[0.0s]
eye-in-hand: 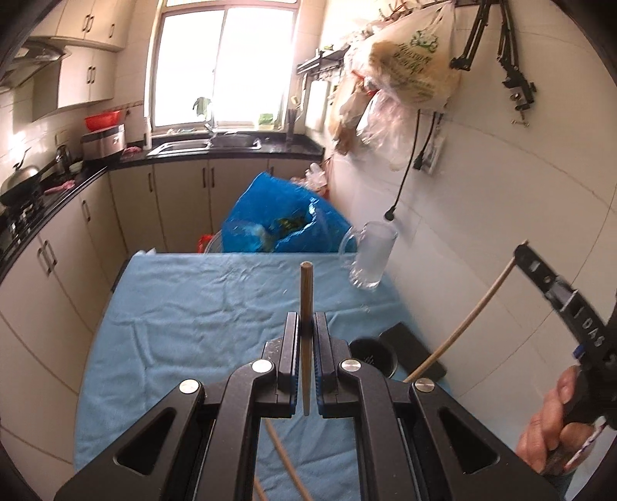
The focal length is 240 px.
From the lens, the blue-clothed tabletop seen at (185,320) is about four hundred twenty-one millimetres away.
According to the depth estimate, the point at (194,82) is one thousand three hundred sixty-one millimetres from the camera.
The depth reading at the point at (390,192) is seven hundred seventy millimetres.
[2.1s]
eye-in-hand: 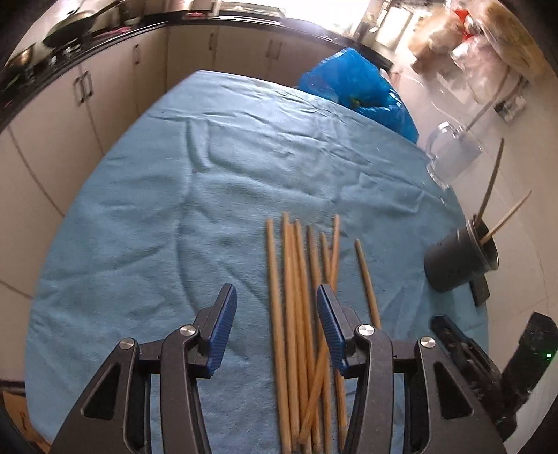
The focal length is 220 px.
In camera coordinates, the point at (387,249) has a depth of two hundred fifty millimetres.
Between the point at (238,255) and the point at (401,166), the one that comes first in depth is the point at (238,255).
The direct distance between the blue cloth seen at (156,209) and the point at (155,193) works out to twenty-one millimetres.
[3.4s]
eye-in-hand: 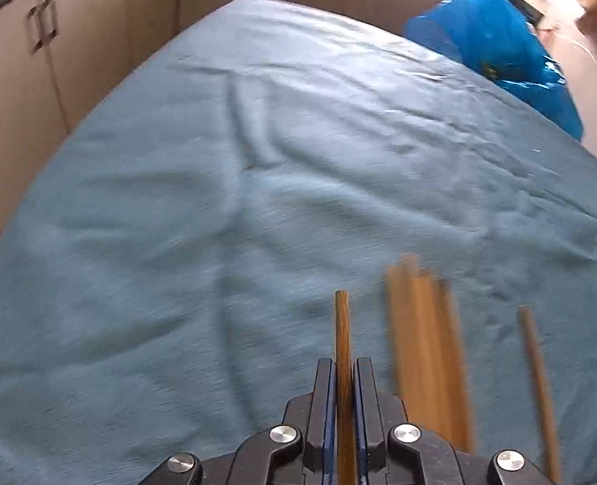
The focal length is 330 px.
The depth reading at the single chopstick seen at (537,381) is one hundred fifty-eight millimetres.
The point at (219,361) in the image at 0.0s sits three hundred seventy millimetres from the camera.
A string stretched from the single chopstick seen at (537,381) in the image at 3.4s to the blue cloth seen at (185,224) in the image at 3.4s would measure two hundred thirty-three millimetres.
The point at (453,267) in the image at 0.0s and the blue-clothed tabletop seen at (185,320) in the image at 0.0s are six hundred thirty millimetres apart.
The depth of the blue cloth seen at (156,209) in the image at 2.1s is one hundred ninety-one millimetres.
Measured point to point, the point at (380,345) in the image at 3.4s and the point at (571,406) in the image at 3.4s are one hundred sixty-two millimetres apart.
